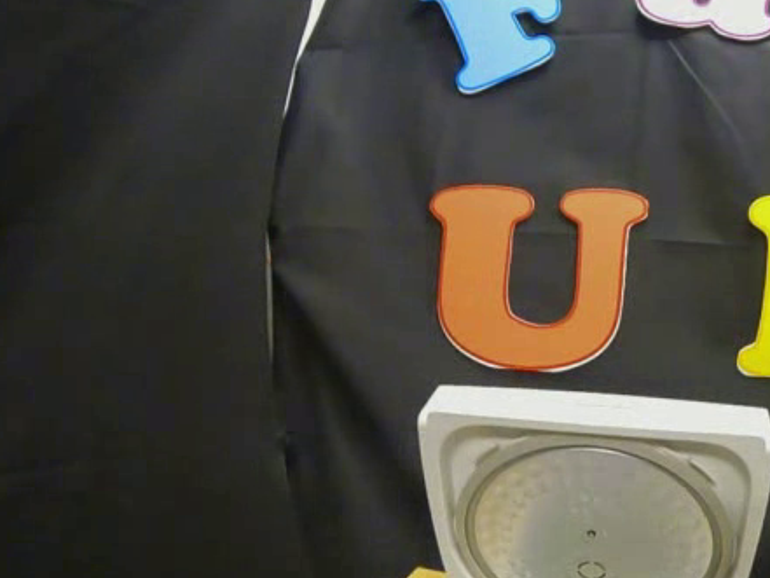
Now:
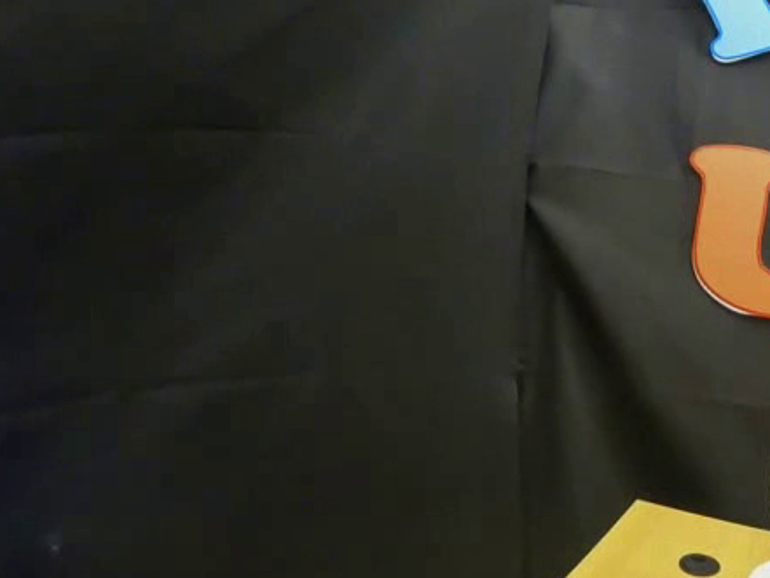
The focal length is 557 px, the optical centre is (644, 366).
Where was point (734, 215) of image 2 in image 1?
[477, 262]
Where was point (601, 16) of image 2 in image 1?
[350, 58]
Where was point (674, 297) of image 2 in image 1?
[424, 356]
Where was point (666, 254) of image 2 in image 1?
[412, 310]
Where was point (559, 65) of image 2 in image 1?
[305, 116]
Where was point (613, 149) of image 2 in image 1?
[354, 201]
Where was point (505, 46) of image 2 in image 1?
[246, 104]
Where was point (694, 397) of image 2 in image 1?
hidden
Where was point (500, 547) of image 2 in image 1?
out of view
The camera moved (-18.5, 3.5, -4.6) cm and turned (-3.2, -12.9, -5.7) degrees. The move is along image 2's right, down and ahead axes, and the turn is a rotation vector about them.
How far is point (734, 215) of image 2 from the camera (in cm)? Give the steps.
In image 1: (477, 262)
Lens distortion: too large to triangulate
Depth by eye ≈ 83.1 cm
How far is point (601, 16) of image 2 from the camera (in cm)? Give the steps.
In image 1: (350, 58)
Lens distortion: too large to triangulate
Depth by eye ≈ 78.2 cm
